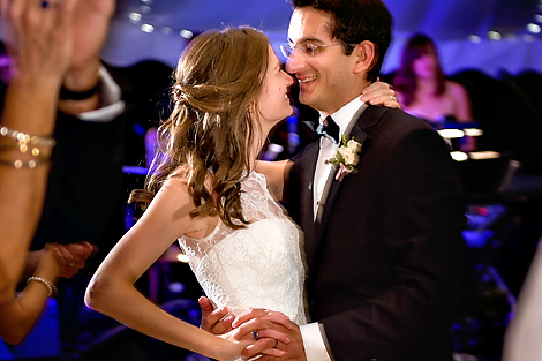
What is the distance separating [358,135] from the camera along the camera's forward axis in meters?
2.27

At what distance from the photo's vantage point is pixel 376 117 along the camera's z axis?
7.56 ft

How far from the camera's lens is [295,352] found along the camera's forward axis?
6.72 ft

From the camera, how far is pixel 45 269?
2.32m

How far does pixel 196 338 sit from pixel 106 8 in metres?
1.03

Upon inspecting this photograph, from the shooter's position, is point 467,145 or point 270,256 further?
point 467,145

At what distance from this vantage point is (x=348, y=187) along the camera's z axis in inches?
86.3

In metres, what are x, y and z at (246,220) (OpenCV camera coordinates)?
(-0.07, 0.11, 2.15)

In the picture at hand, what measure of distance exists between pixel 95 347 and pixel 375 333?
256cm

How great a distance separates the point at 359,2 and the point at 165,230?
102cm

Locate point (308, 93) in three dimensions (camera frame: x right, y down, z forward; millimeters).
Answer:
(122, -282, 2483)

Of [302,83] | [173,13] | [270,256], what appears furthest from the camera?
[173,13]

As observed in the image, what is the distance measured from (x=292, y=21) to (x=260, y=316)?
107cm

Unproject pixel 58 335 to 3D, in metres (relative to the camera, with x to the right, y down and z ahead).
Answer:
(-1.19, 0.86, 4.25)

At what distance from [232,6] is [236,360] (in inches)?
93.7

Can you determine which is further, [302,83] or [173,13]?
[173,13]

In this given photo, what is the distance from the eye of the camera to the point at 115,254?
2038 mm

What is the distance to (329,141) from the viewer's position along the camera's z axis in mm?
2363

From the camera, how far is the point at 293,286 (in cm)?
219

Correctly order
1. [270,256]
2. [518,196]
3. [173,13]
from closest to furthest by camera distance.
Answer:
[270,256] < [173,13] < [518,196]

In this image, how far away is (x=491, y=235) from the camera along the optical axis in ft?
16.0

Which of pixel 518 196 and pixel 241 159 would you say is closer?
pixel 241 159

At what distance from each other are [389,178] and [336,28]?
595mm
